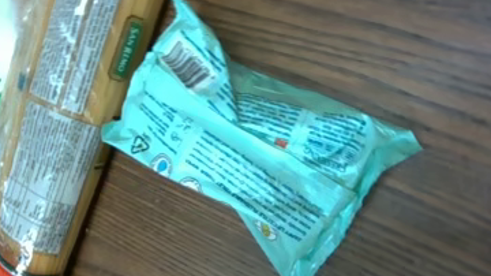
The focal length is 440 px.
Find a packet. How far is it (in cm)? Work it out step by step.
Pixel: (243, 135)
Endpoints: (133, 81), (356, 212)
Apparent size = sqrt((356 - 133)^2 + (212 - 81)^2) = 259 px
Actual size ≈ 12.0 cm
Distance = focal length * actual size / apparent size = 440 * 12.0 / 259 = 20.4 cm
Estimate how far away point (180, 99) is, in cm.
20.0
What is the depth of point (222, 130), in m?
0.19
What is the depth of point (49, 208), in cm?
24.7
